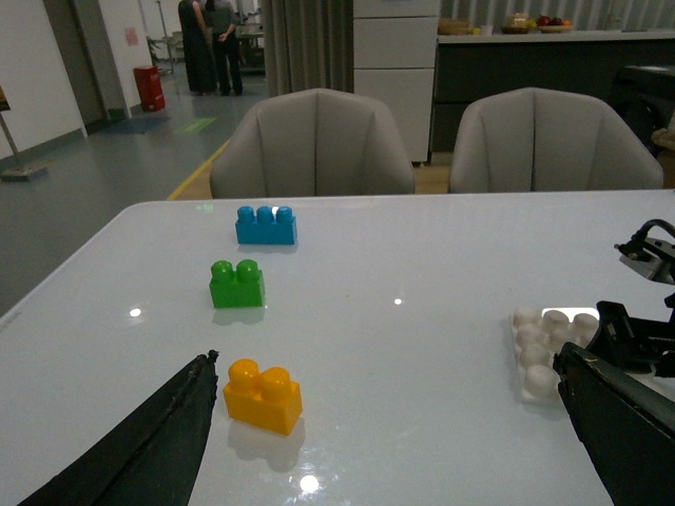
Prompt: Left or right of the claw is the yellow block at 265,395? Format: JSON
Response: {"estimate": "left"}

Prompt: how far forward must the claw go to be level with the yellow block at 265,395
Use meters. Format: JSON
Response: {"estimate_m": 0.181}

